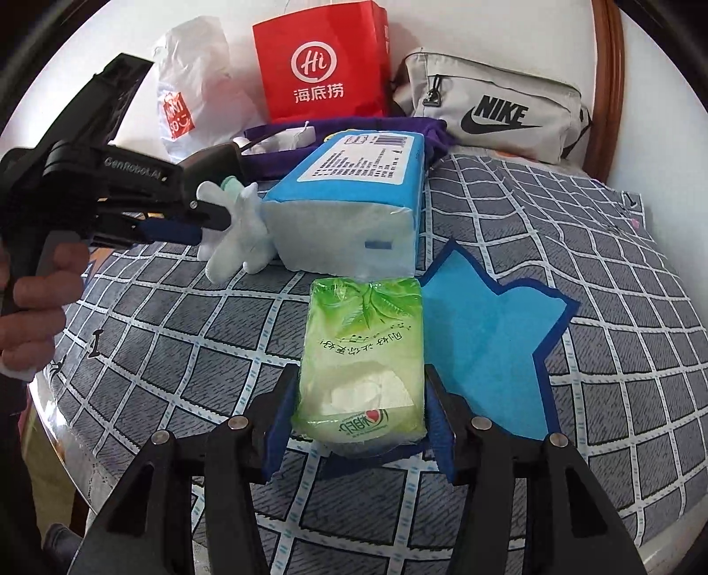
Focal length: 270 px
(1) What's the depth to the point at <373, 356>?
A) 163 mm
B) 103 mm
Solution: B) 103 mm
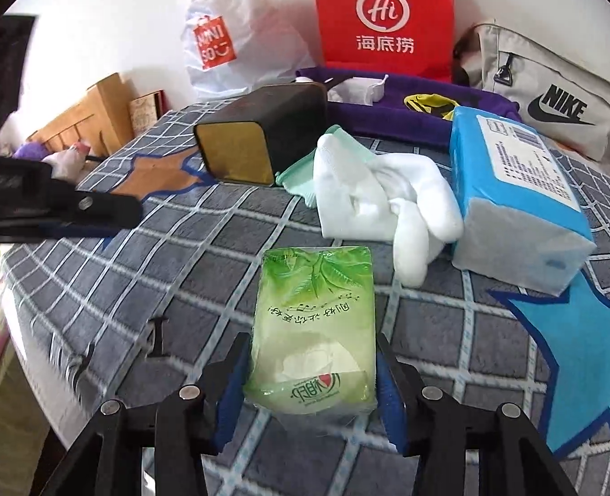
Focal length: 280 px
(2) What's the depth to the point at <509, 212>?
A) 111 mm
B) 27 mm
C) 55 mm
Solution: A) 111 mm
